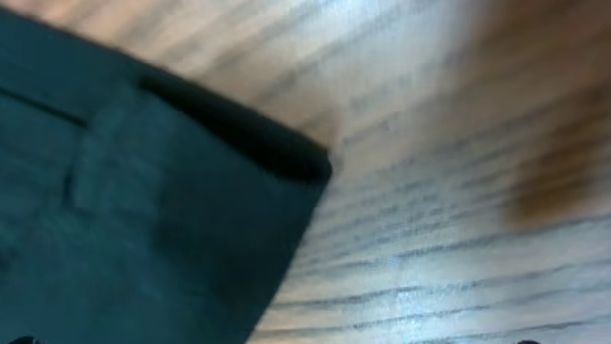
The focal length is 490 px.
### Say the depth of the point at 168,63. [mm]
Roughly 119 mm.

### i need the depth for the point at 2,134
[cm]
Around 14.1 cm.

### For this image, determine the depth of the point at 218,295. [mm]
Approximately 145 mm.

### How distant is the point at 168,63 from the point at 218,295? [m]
My estimate is 0.069 m.

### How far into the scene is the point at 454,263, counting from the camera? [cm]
Maybe 12.1 cm.

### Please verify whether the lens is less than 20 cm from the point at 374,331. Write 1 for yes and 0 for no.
1

